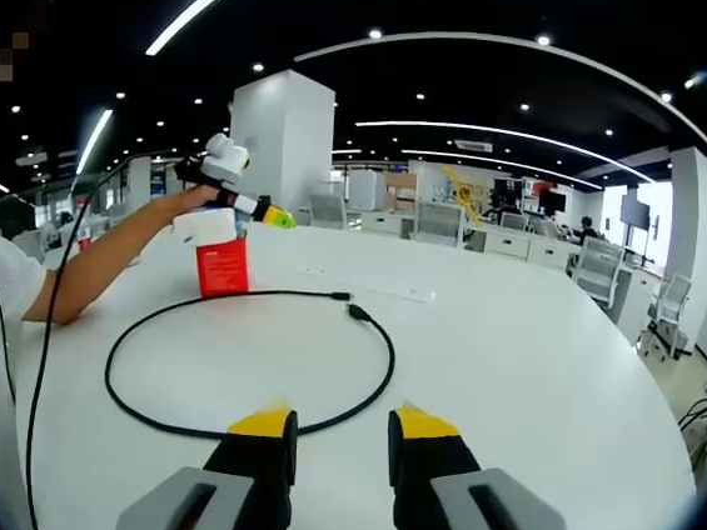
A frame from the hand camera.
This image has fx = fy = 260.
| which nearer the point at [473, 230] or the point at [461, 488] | The point at [461, 488] |
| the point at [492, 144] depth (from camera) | 4961 mm |
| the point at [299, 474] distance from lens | 128 mm |
